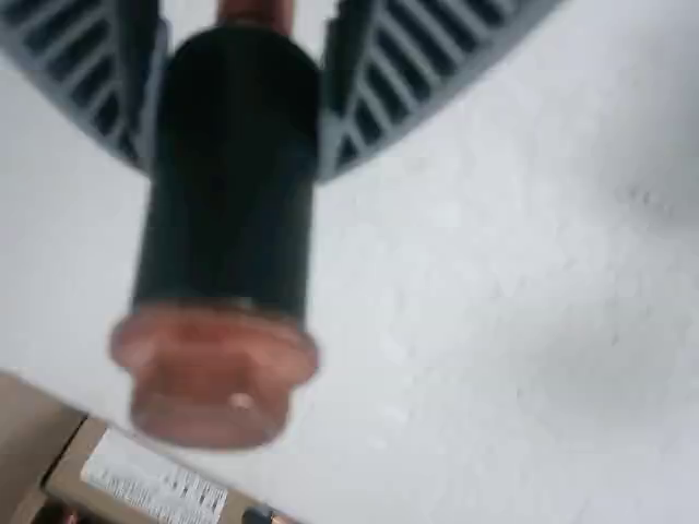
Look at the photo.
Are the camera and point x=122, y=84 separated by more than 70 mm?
yes

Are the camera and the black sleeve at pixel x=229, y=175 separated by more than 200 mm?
no

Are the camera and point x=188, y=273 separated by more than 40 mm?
yes

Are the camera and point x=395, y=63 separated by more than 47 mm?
yes

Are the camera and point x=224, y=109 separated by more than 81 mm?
yes

